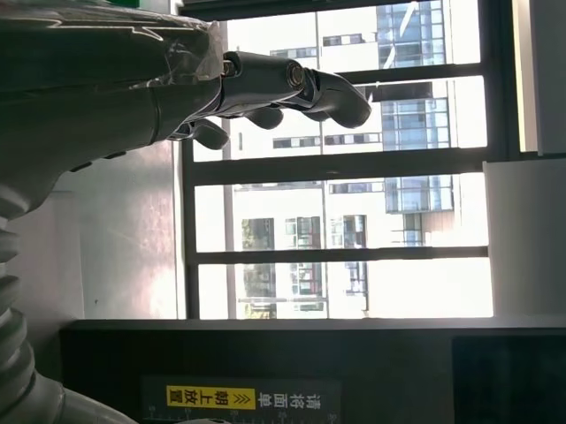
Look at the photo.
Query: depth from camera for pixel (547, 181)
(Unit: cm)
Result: The distance from the camera to pixel (547, 181) is 165 centimeters.
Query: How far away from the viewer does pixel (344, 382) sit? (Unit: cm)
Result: The camera depth at pixel (344, 382) is 34 centimeters.
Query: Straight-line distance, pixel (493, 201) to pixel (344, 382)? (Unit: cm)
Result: In the real scene, pixel (493, 201) and pixel (344, 382) are separated by 162 centimeters, point to point.
